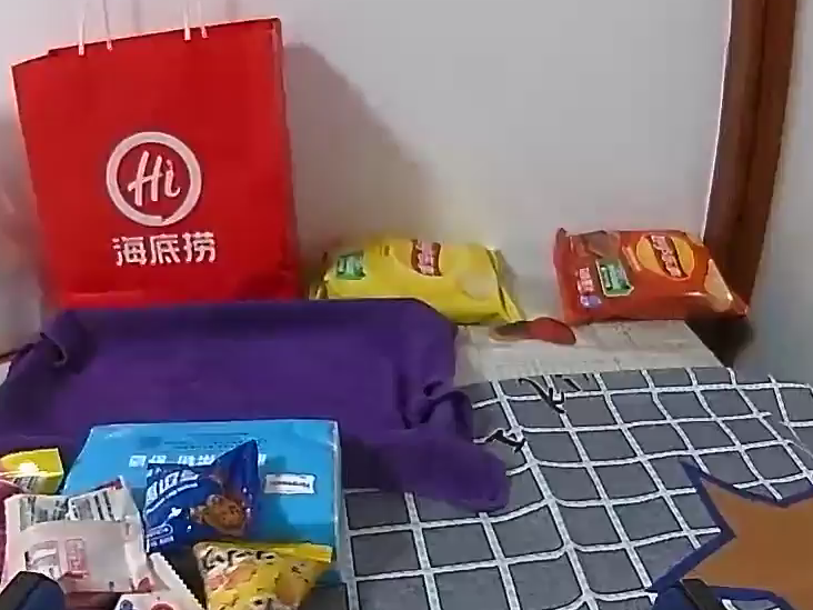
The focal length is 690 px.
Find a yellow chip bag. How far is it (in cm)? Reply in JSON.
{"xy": [460, 282], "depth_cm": 62.0}
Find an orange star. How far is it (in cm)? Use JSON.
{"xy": [793, 552], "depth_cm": 35.1}
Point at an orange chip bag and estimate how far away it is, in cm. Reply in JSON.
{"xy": [609, 272], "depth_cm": 63.0}
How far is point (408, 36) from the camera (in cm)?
57.9
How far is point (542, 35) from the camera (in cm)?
58.1
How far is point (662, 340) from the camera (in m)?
0.601
